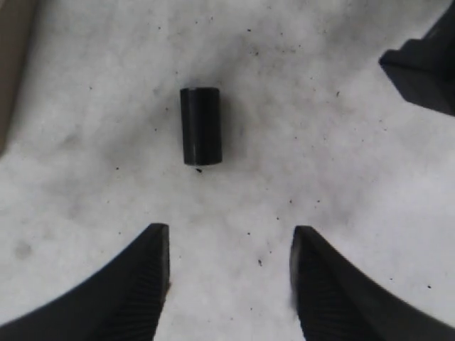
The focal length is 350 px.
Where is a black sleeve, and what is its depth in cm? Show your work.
Position in the image: (200, 126)
Opposite edges: (199, 87), (203, 164)
Span in pixels = √((203 − 199)² + (164 − 87)²) = 77 px
True span ≈ 3.2 cm
Depth = focal length × true span ÷ span in pixels = 350 × 3.2 ÷ 77 = 14.5 cm
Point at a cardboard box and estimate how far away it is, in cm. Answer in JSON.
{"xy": [13, 64], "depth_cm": 14.8}
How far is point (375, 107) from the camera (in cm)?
17.0
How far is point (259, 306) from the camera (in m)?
0.175
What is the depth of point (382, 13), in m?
0.165
